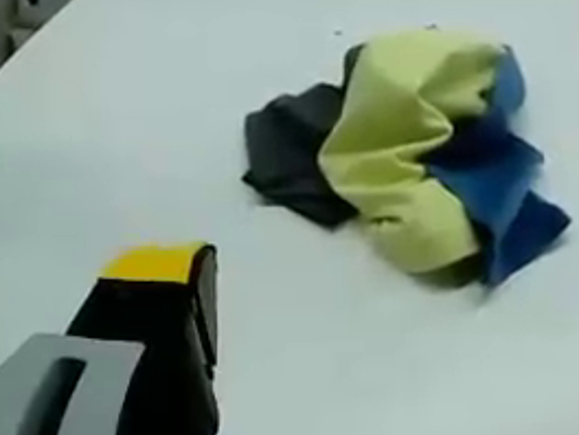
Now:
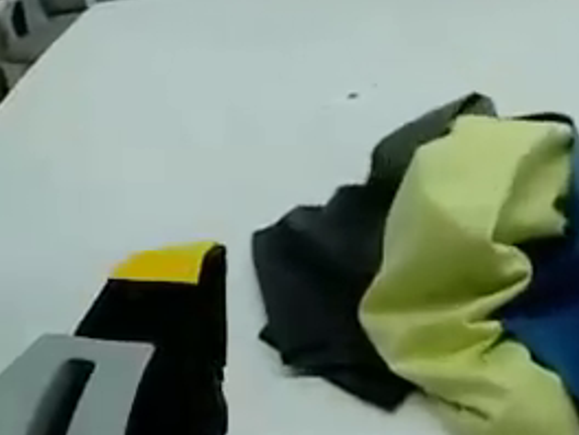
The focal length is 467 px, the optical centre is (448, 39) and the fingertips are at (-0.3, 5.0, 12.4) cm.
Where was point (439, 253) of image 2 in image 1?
[379, 109]
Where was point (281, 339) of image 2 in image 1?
[258, 178]
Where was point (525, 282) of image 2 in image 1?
[445, 137]
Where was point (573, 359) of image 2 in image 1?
[475, 193]
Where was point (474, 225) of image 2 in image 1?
[404, 83]
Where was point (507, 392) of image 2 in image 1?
[417, 202]
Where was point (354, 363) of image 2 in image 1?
[309, 193]
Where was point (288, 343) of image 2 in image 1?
[262, 180]
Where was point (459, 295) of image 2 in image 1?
[392, 141]
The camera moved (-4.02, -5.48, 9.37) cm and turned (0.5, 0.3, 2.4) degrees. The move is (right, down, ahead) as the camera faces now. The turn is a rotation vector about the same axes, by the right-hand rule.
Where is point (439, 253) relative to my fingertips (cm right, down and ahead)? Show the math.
In image 1: (379, 109)
Lens distortion: too large to triangulate
Depth by eye: about 20.6 cm
Right of the camera: about -0.4 cm
Down from the camera: about 10.2 cm
From the fingertips = (right, down, depth) - fingertips = (-0.4, 10.2, 20.6) - (-0.3, 5.0, 12.4) = (-0.1, 5.2, 8.2) cm
Between the fingers? no
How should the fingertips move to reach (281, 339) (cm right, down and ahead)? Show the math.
In image 1: (258, 178)
Lens distortion: too large to triangulate
Depth by eye: about 19.6 cm
Right of the camera: about -8.8 cm
Down from the camera: about 15.7 cm
From the fingertips = (right, down, depth) - fingertips = (-8.8, 15.7, 19.6) - (-0.3, 5.0, 12.4) = (-8.5, 10.7, 7.2) cm
Between the fingers? no
